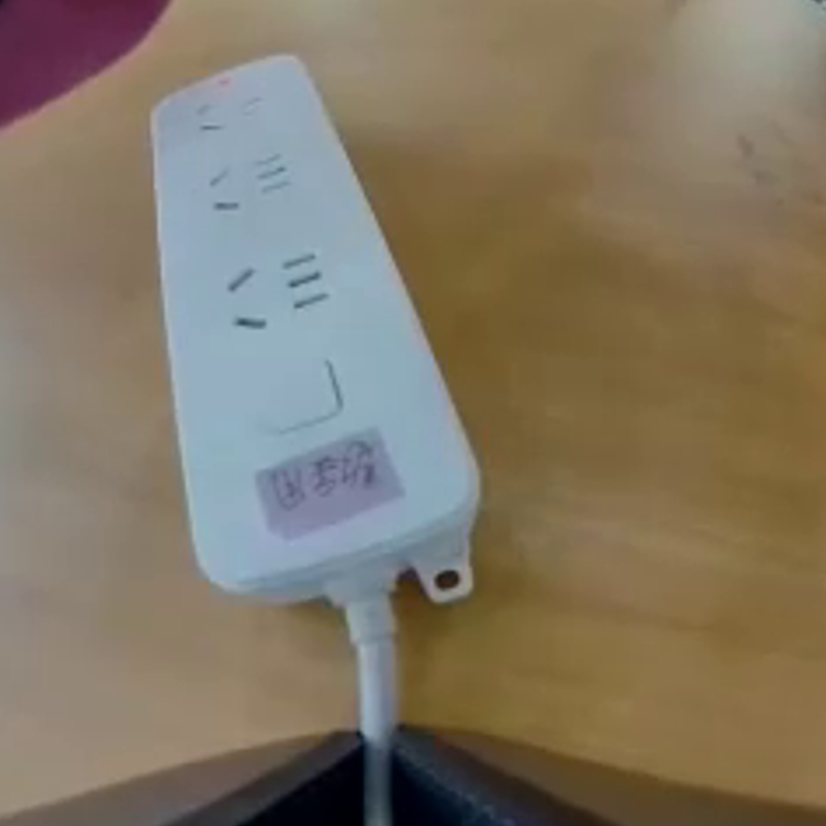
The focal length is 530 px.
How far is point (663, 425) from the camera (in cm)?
11.6
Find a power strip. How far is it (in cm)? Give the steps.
Pixel: (281, 348)
Endpoints: (193, 552), (473, 462)
Size in pixels = sqrt((473 - 193)**2 + (552 - 462)**2) = 294 px
Real size ~ 5.3 cm
Distance = focal length * real size / size in pixels = 530 * 5.3 / 294 = 9.6 cm
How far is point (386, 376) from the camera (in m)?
0.098
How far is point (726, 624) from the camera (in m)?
0.099
